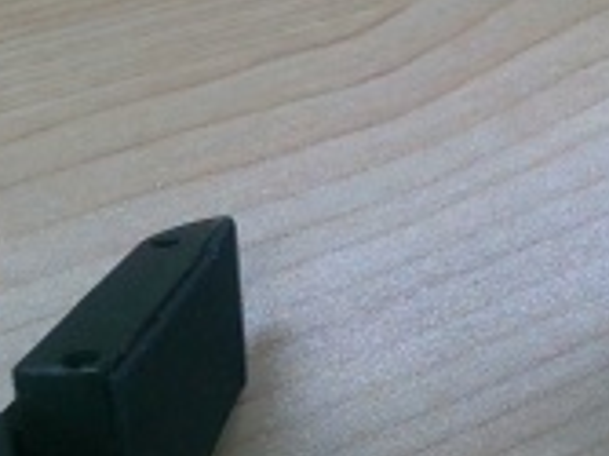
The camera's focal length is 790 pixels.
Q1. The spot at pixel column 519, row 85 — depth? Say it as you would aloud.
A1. thirteen centimetres

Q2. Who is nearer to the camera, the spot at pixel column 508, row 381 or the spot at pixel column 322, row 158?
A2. the spot at pixel column 508, row 381

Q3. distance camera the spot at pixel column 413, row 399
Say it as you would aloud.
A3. eleven centimetres

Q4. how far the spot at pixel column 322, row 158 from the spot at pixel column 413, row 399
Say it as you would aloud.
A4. four centimetres

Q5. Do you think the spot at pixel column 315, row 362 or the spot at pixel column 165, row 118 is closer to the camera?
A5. the spot at pixel column 315, row 362

